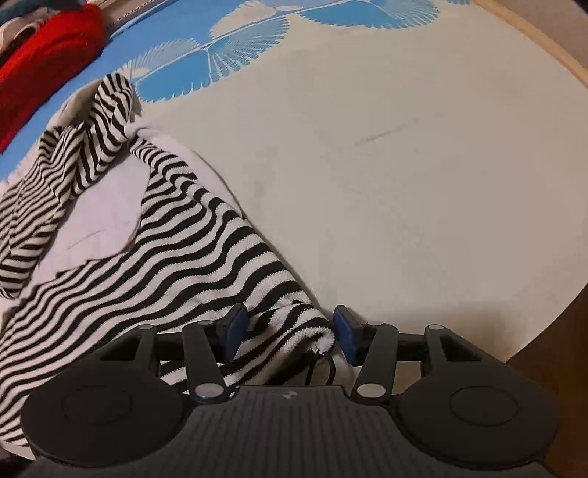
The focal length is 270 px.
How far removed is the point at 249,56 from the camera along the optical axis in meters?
0.323

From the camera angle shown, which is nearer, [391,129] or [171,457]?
[171,457]

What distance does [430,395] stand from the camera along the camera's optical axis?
0.051 metres

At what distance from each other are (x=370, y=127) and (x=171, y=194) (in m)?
0.195

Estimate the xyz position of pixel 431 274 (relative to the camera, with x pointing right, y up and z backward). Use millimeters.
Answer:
(99, -21, -179)

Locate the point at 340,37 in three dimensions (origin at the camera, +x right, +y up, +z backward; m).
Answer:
(0.068, 0.296, -0.305)

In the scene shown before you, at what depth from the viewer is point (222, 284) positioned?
192mm

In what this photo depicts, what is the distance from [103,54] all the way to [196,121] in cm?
71.0

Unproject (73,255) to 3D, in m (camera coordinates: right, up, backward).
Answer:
(-0.245, -0.011, -0.236)

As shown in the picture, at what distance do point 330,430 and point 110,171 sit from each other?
35.2cm

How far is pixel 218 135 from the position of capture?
26.5 cm

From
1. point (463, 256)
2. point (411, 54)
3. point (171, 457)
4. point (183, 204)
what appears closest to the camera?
point (171, 457)

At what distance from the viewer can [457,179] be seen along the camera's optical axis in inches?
7.88

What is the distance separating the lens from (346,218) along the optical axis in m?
0.205

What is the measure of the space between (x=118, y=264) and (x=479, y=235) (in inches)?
12.26

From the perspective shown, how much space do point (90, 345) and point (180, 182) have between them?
17.4cm

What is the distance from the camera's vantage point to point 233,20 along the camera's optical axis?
0.400m

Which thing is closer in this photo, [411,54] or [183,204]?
[183,204]

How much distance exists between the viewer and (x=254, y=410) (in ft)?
0.167

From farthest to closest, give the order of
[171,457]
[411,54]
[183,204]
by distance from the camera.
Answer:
[411,54] > [183,204] > [171,457]

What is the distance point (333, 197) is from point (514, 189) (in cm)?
17.2

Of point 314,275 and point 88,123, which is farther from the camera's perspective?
point 88,123

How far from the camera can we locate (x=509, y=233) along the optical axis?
0.176m
